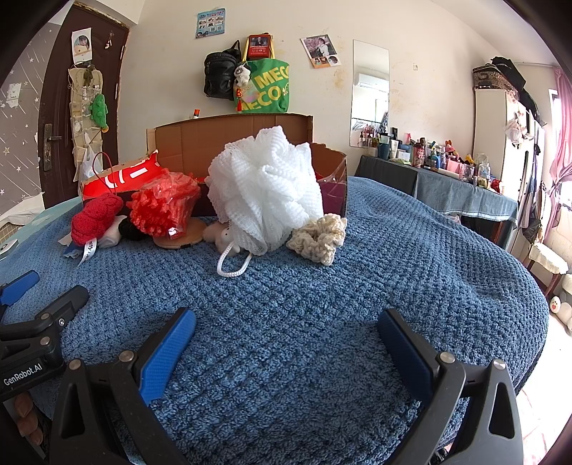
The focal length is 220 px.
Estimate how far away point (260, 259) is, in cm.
16.0
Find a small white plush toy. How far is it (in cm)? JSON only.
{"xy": [223, 236], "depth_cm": 16.4}
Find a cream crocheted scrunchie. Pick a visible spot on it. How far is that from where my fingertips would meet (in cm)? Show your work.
Where the fingertips would meet: at (288, 308), depth: about 12.9 cm
Cream crocheted scrunchie: at (318, 240), depth: about 15.5 cm
Ahead = object depth - fingertip depth = 15.5 - 12.9 = 2.6 cm
Right of the fingertips: about 2.2 cm
Down from the fingertips: about -4.2 cm
Distance = sqrt(ahead^2 + right^2 + down^2) = sqrt(2.6^2 + 2.2^2 + (-4.2)^2) = 5.4 cm
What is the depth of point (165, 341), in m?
0.072
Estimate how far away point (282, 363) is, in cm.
8.3
